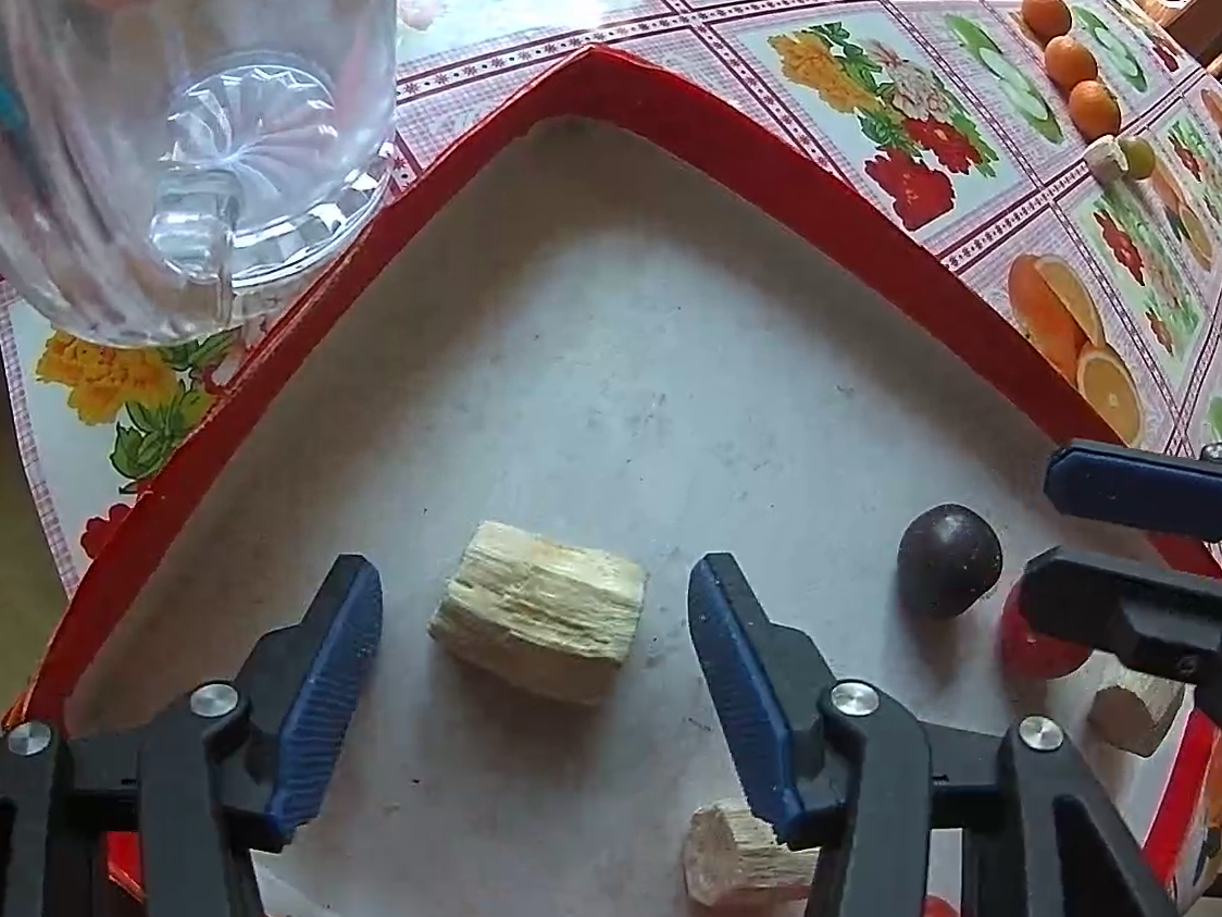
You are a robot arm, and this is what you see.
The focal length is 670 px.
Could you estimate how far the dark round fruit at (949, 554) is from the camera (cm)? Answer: 13.0 cm
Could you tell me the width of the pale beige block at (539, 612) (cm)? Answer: 3.2 cm
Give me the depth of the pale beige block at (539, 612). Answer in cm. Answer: 10.7 cm
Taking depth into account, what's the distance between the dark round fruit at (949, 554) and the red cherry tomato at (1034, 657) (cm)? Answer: 4.5 cm
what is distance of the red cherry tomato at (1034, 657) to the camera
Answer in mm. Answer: 127 mm
